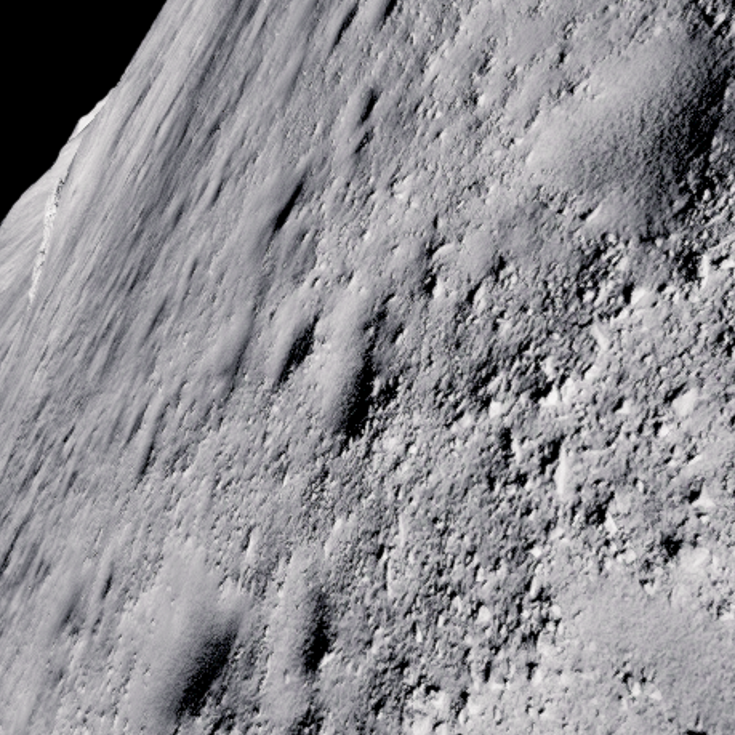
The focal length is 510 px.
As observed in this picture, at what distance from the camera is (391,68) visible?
4.33 m

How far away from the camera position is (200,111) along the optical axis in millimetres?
11433

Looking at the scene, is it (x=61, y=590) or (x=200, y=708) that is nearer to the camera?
(x=200, y=708)

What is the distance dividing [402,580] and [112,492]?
5.72 meters

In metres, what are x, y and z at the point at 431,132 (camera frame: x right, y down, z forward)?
(0.46, -1.72, 3.56)

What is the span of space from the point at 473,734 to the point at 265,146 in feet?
21.4

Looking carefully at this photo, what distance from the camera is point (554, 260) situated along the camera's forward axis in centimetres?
246

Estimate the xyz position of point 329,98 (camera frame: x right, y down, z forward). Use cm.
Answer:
(-43, -296, 531)

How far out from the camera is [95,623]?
6.02 meters

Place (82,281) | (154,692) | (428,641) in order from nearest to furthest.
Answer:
1. (428,641)
2. (154,692)
3. (82,281)

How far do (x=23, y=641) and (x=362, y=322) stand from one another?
839 centimetres

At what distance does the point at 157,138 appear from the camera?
16.2 metres

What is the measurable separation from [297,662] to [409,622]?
3.13 ft

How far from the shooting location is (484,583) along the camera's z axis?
2334mm

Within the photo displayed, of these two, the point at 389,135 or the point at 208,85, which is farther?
the point at 208,85

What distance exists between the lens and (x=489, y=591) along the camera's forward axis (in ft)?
7.56

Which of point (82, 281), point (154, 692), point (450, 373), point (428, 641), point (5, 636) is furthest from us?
point (82, 281)

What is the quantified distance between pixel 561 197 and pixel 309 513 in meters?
2.44

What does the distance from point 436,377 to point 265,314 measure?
8.29 ft

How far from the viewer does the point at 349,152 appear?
4496 millimetres

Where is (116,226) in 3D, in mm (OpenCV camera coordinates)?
(-8447, -4769, 16604)

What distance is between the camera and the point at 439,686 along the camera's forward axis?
2.38 meters

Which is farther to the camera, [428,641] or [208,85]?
[208,85]
